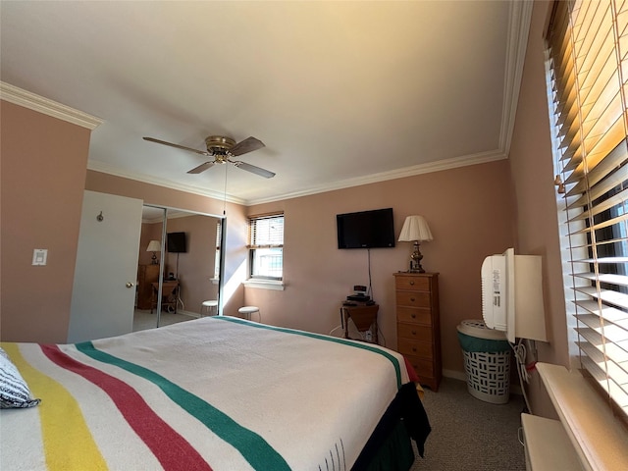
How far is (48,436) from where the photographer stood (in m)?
0.73

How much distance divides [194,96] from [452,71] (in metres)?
1.72

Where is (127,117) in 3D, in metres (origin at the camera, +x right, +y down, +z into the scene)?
(-1.52, -0.96, 2.08)

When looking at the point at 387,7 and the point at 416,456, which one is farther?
the point at 416,456

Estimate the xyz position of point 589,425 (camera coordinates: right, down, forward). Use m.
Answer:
(0.66, 0.45, 0.61)

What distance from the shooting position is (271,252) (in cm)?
455

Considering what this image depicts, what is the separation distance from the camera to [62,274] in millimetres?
1967

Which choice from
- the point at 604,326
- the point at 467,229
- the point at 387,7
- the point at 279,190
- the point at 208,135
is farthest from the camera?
the point at 279,190

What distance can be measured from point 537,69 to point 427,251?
2088mm

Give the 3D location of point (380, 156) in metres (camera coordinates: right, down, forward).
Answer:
(0.73, -0.87, 2.83)

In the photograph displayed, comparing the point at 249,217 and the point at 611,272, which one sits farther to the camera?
the point at 249,217

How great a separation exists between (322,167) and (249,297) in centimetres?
275

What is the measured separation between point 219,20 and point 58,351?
6.54ft

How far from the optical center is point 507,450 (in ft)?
5.62

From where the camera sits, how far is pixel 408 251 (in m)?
3.12

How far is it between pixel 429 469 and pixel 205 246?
12.4ft

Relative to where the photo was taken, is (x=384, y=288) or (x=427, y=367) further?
(x=384, y=288)

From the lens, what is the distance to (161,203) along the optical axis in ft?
11.9

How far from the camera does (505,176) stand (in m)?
2.64

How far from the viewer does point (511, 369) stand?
2445 mm

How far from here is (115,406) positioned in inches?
35.7

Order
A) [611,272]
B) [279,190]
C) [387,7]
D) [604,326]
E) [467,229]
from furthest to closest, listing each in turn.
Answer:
[279,190] > [467,229] > [387,7] > [611,272] > [604,326]

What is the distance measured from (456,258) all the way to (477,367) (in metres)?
1.07
